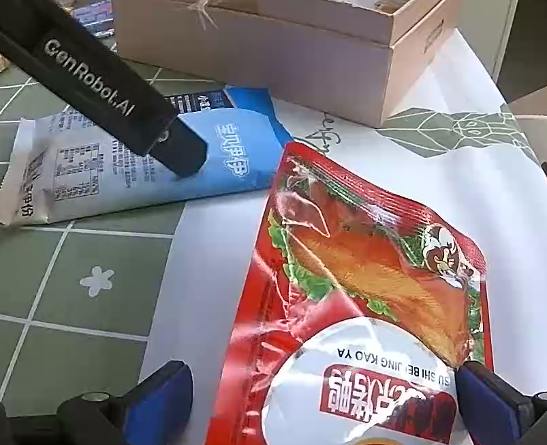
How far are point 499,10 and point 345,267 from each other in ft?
4.71

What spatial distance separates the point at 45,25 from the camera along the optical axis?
0.12 metres

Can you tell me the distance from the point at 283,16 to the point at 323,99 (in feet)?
0.17

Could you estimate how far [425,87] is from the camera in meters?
0.31

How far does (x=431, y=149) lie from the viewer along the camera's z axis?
0.26 metres

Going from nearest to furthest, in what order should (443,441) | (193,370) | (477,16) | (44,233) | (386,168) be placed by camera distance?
(443,441) → (193,370) → (44,233) → (386,168) → (477,16)

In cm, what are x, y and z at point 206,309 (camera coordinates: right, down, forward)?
(-2.5, 3.1, 18.3)

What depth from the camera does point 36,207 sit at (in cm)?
21.7

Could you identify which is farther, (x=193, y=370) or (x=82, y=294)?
(x=82, y=294)

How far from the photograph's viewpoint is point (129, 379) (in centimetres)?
16.1

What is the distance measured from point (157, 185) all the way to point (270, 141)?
5.7 cm

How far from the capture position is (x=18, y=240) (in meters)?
0.21

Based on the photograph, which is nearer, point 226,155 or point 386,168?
point 226,155

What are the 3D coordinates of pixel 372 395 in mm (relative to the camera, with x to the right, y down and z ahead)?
(24, 42, 117)

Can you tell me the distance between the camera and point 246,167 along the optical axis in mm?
225

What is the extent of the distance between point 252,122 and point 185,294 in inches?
3.83

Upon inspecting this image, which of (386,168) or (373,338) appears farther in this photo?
(386,168)

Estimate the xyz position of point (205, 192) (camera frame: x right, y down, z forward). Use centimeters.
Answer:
(-3.0, -1.3, 22.5)

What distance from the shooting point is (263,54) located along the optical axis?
11.22 inches

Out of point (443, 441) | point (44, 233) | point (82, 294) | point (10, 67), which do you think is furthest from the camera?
point (10, 67)

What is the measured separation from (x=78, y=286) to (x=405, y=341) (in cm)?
12.8

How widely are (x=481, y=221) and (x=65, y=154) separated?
19.7cm

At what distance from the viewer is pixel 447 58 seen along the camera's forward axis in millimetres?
348
